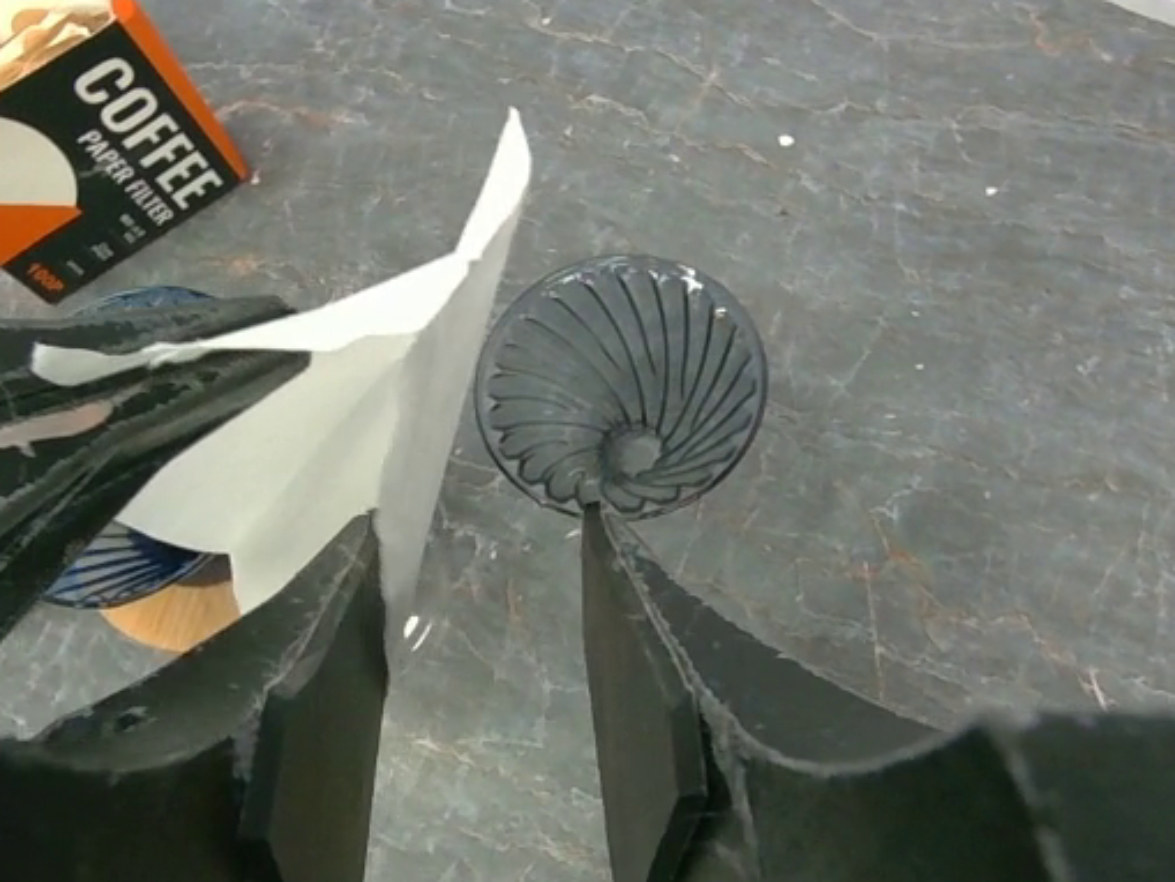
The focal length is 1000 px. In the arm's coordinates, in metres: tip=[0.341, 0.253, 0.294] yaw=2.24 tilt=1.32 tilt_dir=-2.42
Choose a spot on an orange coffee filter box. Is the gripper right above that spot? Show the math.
Orange coffee filter box: at (35, 123)
Where the gripper would land: (641, 747)
Error right in the picture ≈ -0.258 m
Error up in the picture ≈ 0.274 m
Picture right, in the arm's axes = (cos(yaw), sin(yaw)) = (cos(2.24), sin(2.24)) = (-0.620, 0.784)
Picture up, in the arm's axes = (-sin(yaw), cos(yaw)) = (-0.784, -0.620)
Move = error right * picture right + error up * picture up = -0.258 * (-0.620, 0.784) + 0.274 * (-0.784, -0.620) = (-0.055, -0.372) m
Target = tip + move = (0.341, 0.253) + (-0.055, -0.372) = (0.286, -0.119) m
Distance to move = sqrt((-0.055)^2 + (-0.372)^2) = 0.376 m
Lined up (within 0.02 m)? 0.376 >= 0.02, so no
